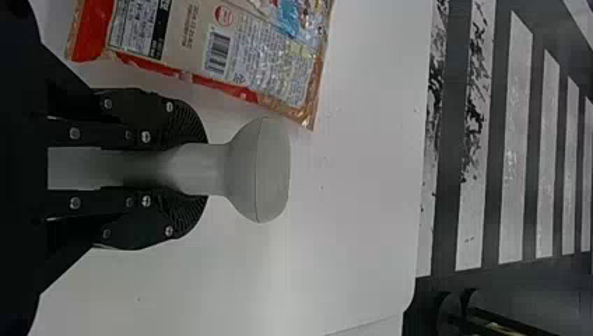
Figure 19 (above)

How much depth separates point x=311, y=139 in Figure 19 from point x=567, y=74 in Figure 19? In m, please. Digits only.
3.45

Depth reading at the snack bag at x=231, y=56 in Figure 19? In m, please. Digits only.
0.26

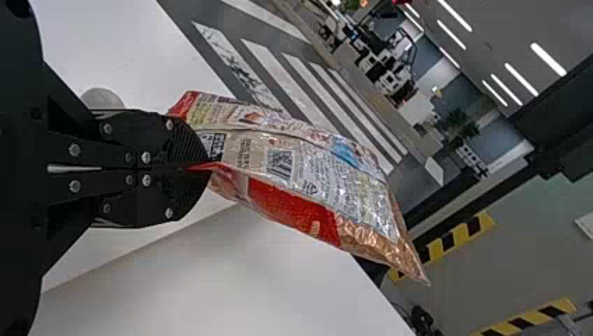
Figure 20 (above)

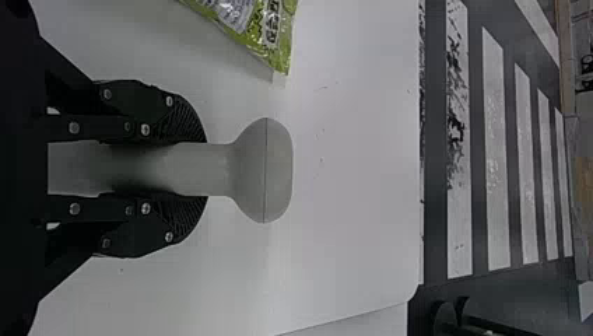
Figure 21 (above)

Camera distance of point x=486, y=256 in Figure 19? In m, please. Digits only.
2.39

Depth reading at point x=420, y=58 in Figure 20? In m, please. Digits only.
14.08

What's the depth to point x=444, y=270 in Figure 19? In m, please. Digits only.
2.00

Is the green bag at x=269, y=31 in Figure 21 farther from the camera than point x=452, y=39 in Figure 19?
No.

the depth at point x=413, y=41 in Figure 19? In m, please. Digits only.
0.49

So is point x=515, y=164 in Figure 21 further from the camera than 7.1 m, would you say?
No.

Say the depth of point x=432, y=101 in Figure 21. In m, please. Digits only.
2.12

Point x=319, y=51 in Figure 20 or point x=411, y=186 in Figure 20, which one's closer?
point x=411, y=186 in Figure 20

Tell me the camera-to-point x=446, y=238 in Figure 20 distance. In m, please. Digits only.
2.02

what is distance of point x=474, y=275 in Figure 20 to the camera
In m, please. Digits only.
1.96

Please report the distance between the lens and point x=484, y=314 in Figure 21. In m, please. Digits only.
2.43

